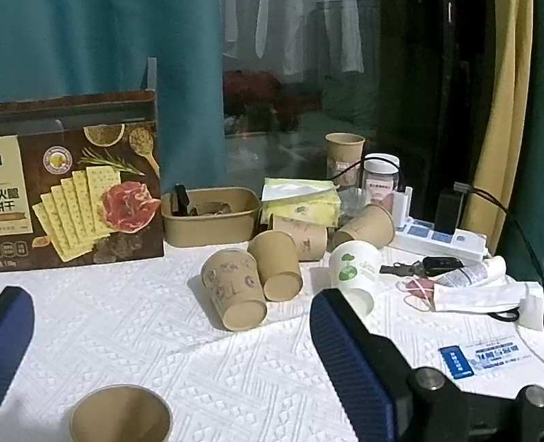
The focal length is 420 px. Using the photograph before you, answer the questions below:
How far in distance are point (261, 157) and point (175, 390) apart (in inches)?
38.86

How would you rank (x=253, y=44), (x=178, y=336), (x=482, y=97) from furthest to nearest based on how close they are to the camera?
(x=253, y=44) → (x=482, y=97) → (x=178, y=336)

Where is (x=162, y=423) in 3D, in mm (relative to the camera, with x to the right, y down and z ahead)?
(-75, 157, 289)

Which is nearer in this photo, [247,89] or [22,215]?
[22,215]

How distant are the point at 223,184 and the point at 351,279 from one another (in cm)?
36.1

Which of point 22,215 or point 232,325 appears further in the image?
point 22,215

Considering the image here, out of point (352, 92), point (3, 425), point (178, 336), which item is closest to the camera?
point (3, 425)

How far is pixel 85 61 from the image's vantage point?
61.9 cm

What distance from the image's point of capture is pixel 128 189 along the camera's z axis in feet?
1.93

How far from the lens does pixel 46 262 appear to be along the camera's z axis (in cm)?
57.8

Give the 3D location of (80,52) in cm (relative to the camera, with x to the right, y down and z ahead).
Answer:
(-31.2, -28.2, 60.6)

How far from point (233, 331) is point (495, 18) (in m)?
0.99

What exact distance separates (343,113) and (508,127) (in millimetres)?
672

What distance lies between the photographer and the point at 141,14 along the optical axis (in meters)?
0.59

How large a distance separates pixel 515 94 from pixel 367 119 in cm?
59.3

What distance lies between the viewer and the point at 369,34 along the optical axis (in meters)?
1.34

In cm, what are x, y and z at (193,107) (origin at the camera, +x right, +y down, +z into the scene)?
(-12.6, -18.7, 66.6)

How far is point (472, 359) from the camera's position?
44.5 centimetres

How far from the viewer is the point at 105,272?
59.6cm

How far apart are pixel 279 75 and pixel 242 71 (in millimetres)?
150

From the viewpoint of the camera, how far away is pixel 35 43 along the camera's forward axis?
0.55 meters

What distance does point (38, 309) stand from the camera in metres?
0.49

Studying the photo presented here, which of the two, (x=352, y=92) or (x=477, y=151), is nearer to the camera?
(x=477, y=151)
